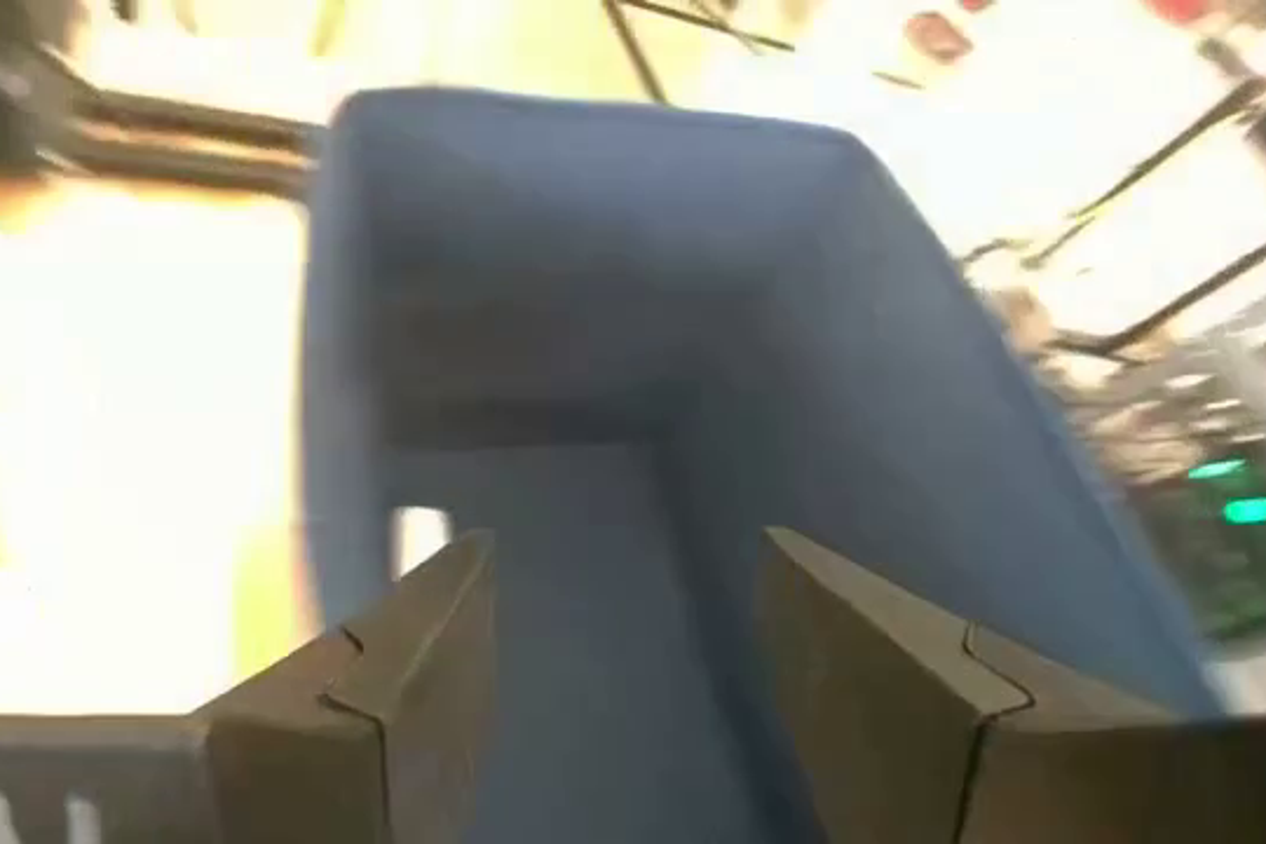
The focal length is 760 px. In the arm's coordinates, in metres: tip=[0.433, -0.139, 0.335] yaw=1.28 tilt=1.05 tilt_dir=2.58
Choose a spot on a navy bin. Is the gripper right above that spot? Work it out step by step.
Navy bin: at (739, 352)
Going straight down, the gripper lands: below the image
Gap right in the image ≈ 0.202 m
Gap up in the image ≈ 0.269 m
Image right, in the arm's axes = (cos(yaw), sin(yaw)) = (cos(1.28), sin(1.28)) = (0.287, 0.958)
Image up, in the arm's axes = (-sin(yaw), cos(yaw)) = (-0.958, 0.287)
Move = gap right × image right + gap up × image up = 0.202 × (0.287, 0.958) + 0.269 × (-0.958, 0.287) = (-0.200, 0.271) m
Goal = tip + move = (0.433, -0.139) + (-0.200, 0.271) = (0.233, 0.132) m
Length of the move = √((-0.200)² + 0.271²) = 0.337 m
Lined up (within 0.02 m)? 0.337 ≥ 0.02, so no
